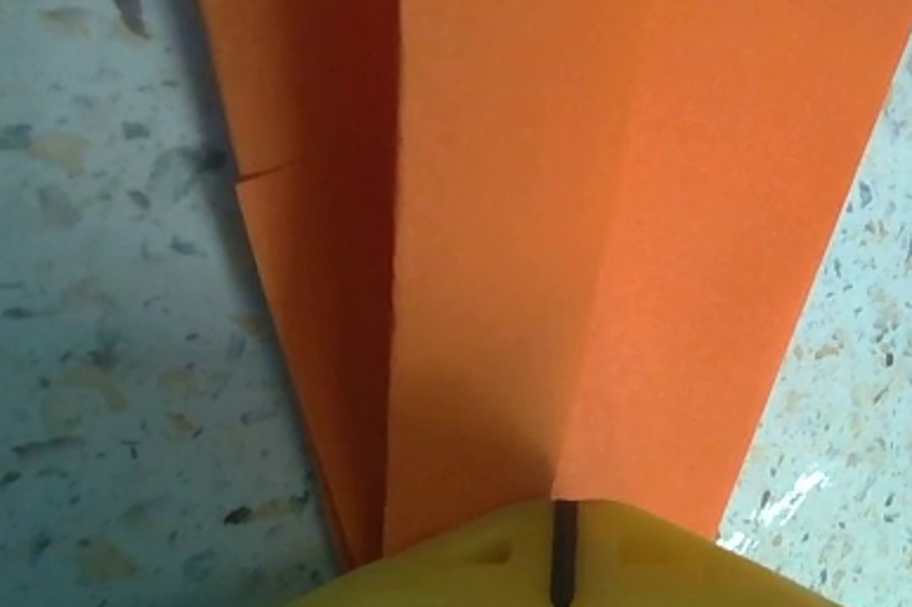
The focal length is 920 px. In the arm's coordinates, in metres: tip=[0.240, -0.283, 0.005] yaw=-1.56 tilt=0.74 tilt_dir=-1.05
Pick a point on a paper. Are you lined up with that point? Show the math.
Paper: at (598, 76)
Spot straight below the gripper: (542, 541)
Error right in the picture: about 0.004 m
Error up in the picture: about 0.048 m
Picture right, in the arm's axes = (cos(yaw), sin(yaw)) = (cos(-1.56), sin(-1.56)) = (0.011, -1.000)
Picture up, in the arm's axes = (-sin(yaw), cos(yaw)) = (1.000, 0.011)
Move = error right * picture right + error up * picture up = 0.004 * (0.011, -1.000) + 0.048 * (1.000, 0.011) = (0.048, -0.003) m
New position = tip + move = (0.240, -0.283) + (0.048, -0.003) = (0.288, -0.286) m
Distance to move = sqrt(0.048^2 + (-0.003)^2) = 0.048 m
Lined up (within 0.02 m)? 0.048 >= 0.02, so no
